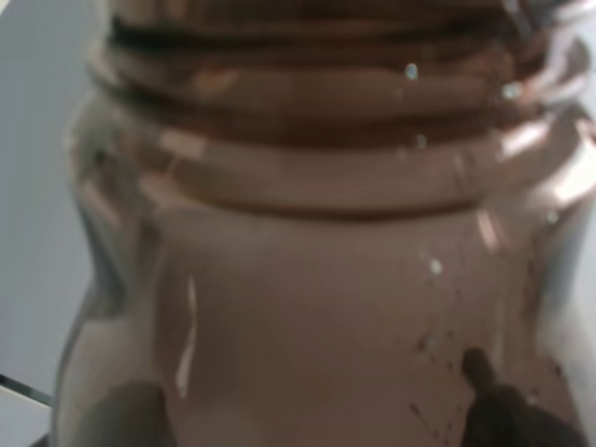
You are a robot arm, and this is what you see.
The camera is separated from the spot at pixel (x=24, y=317) by thirty-six centimetres.
